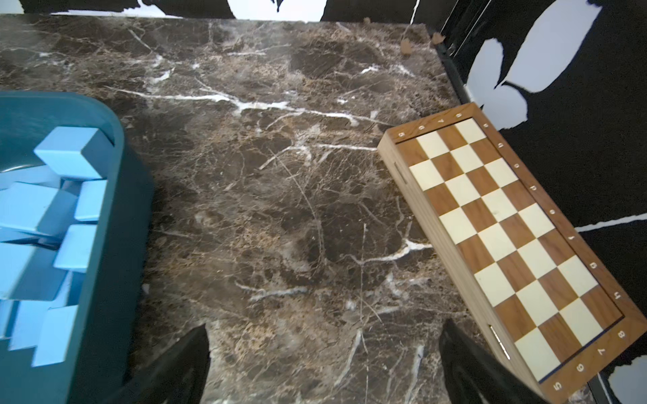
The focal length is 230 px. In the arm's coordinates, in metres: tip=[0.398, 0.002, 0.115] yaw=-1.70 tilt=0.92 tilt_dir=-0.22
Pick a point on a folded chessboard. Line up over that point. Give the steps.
Folded chessboard: pixel (508, 245)
Going straight down, the gripper lands at: (307, 331)
Gap right in the image ~ 0.175 m
Gap up in the image ~ 0.065 m
Image right, in the arm's axes = (cos(yaw), sin(yaw)) = (cos(-1.70), sin(-1.70)) = (-0.129, -0.992)
Image up, in the arm's axes = (-sin(yaw), cos(yaw)) = (0.992, -0.129)
Move = gap right * image right + gap up * image up = 0.175 * (-0.129, -0.992) + 0.065 * (0.992, -0.129) = (0.042, -0.182) m
Target = tip + move = (0.398, 0.002) + (0.042, -0.182) = (0.440, -0.180) m
Length of the move = sqrt(0.042**2 + (-0.182)**2) = 0.187 m
Lined up already (within 0.02 m)? 0.187 >= 0.02, so no
